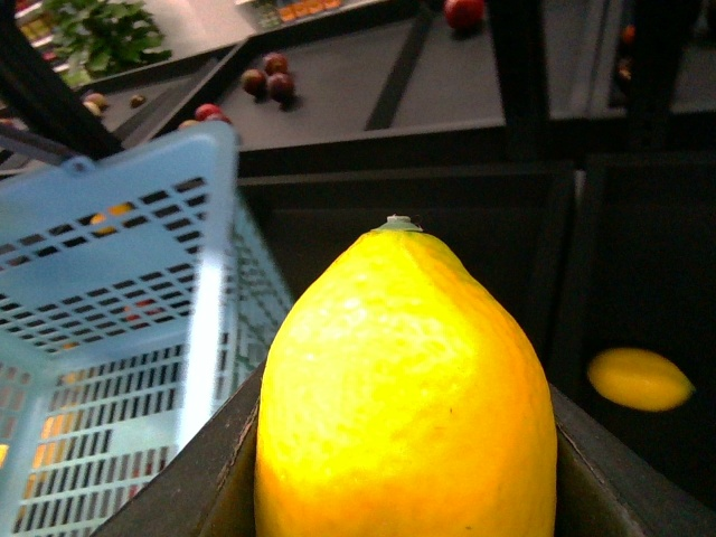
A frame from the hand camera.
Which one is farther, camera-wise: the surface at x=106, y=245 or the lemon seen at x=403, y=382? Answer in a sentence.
The surface at x=106, y=245 is the more distant one.

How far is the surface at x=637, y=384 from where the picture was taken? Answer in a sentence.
The camera is 430mm from the surface at x=637, y=384.

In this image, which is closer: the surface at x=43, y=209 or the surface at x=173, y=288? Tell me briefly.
The surface at x=43, y=209, it seems.

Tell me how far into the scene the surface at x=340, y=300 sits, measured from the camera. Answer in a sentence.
The depth is 73mm.

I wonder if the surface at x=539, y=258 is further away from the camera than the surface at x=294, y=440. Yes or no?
yes

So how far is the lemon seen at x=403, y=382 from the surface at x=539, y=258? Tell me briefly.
537mm or so.

